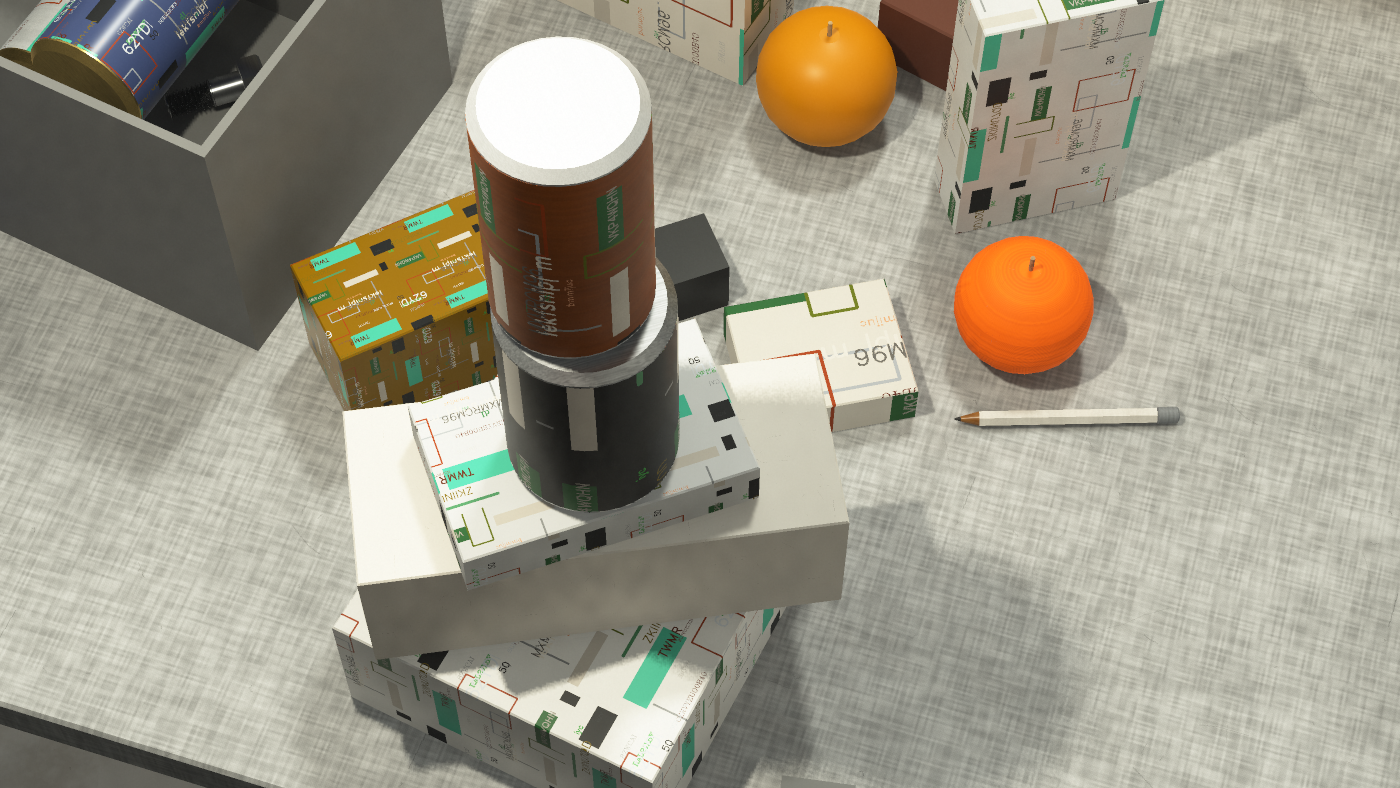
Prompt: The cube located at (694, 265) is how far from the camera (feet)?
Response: 4.3

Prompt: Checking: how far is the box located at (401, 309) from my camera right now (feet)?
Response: 4.1

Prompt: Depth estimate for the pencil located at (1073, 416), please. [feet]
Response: 4.2

